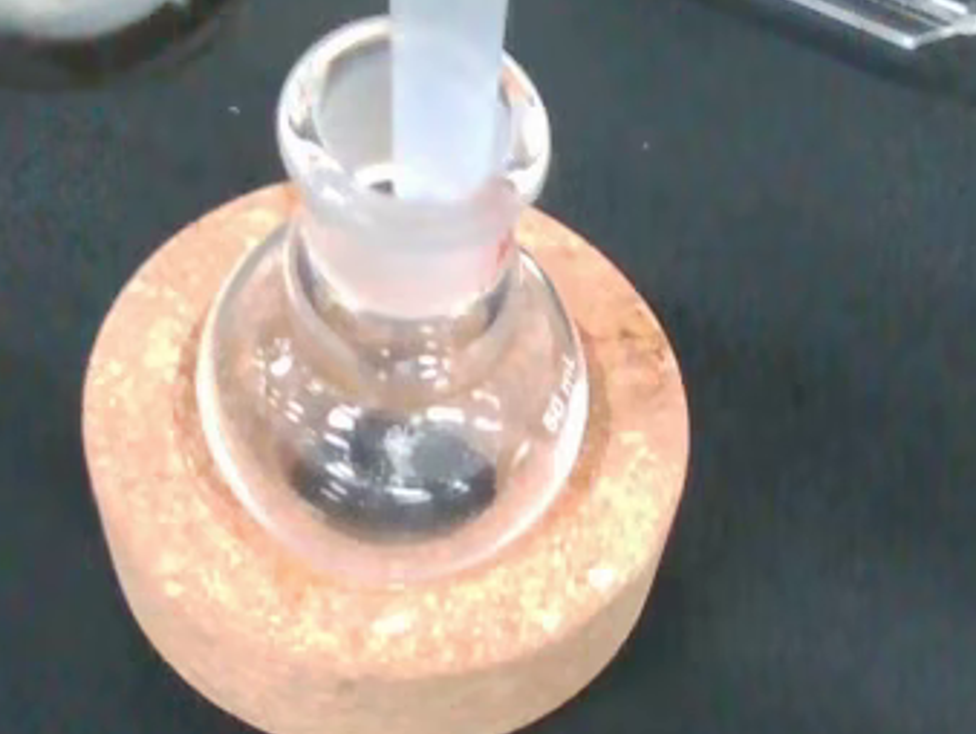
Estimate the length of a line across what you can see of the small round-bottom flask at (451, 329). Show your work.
Physical size ≈ 4.5 cm
Edges: (246, 260), (585, 374)
Size in pixels = √((585 - 246)² + (374 - 260)²) = 358 px
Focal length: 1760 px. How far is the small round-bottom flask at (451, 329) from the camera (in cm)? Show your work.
Depth = focal length · physical size / size in pixels = 1760 · 4.5 / 358 = 22.1 cm
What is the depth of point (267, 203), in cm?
24.3
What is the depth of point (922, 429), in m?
0.283
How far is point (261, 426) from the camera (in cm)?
22.2
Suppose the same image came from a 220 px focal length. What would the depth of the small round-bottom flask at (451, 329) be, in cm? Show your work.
Depth = focal length · physical size / size in pixels = 220 · 4.5 / 358 = 2.8 cm
